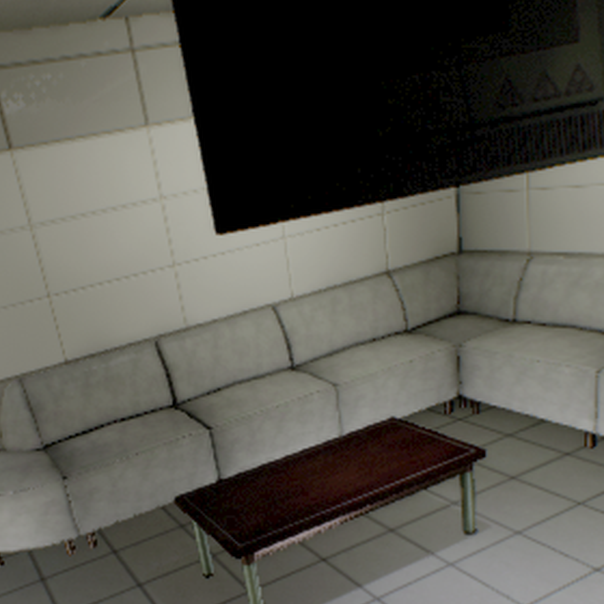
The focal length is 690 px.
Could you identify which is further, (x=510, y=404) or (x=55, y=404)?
(x=510, y=404)

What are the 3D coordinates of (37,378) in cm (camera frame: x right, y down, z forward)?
(-191, 55, 476)

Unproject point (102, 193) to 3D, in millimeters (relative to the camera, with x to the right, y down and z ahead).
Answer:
(-1461, -757, 5068)

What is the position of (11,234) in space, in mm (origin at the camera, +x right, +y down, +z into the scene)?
(-2028, -461, 4735)

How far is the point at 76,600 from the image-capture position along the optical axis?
3.74 metres

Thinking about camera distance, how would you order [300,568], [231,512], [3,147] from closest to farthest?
1. [231,512]
2. [300,568]
3. [3,147]

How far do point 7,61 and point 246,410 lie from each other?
9.22ft

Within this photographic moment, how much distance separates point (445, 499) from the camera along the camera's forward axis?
4.51m

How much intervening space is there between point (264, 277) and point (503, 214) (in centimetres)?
215

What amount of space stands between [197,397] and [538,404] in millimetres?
2498

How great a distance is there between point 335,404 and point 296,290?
1191mm

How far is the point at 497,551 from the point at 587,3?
2.64 m

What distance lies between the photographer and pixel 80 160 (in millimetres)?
4971

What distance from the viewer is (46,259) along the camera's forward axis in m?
4.87

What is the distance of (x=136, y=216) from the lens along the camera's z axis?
5223mm

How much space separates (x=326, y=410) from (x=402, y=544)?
1.41 m

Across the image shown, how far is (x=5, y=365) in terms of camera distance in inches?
187

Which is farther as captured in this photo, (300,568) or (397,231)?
(397,231)

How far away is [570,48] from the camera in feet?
8.60

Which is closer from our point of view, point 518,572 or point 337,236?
point 518,572

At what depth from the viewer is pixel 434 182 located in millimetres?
2587

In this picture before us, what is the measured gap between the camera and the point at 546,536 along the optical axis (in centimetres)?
397

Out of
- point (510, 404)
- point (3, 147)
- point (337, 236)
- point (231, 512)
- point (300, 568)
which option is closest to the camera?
point (231, 512)
